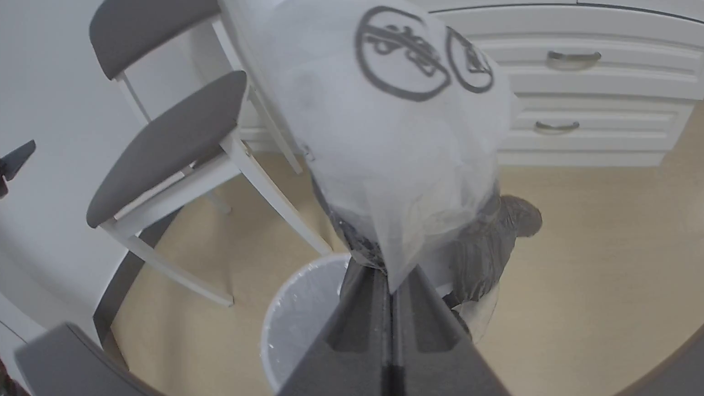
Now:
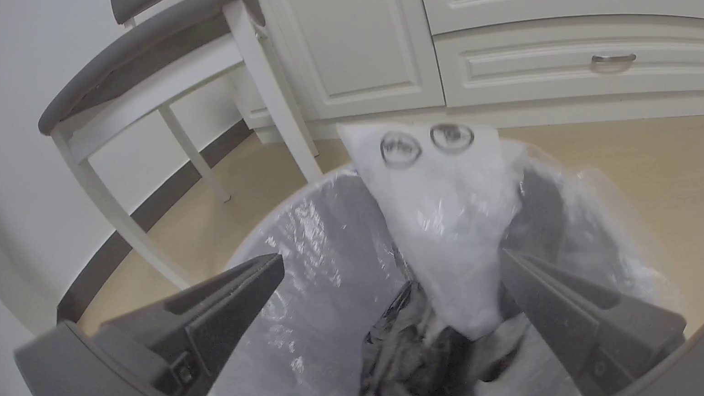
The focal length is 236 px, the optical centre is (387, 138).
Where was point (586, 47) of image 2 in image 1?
[532, 114]
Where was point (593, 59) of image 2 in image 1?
[536, 124]
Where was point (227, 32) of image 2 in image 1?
[225, 154]
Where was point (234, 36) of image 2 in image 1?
[231, 157]
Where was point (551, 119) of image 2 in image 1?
[497, 161]
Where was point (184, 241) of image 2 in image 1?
[198, 250]
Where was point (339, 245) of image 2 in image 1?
[317, 297]
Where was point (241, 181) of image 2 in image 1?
[238, 193]
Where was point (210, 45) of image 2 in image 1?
[214, 164]
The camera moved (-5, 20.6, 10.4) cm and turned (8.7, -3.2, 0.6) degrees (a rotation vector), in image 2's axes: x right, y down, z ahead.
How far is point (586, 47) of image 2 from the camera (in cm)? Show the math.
In image 1: (532, 114)
Lens distortion: too large to triangulate
Depth by eye: about 38.6 cm
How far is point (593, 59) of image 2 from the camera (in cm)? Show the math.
In image 1: (536, 124)
Lens distortion: too large to triangulate
Depth by eye: about 39.2 cm
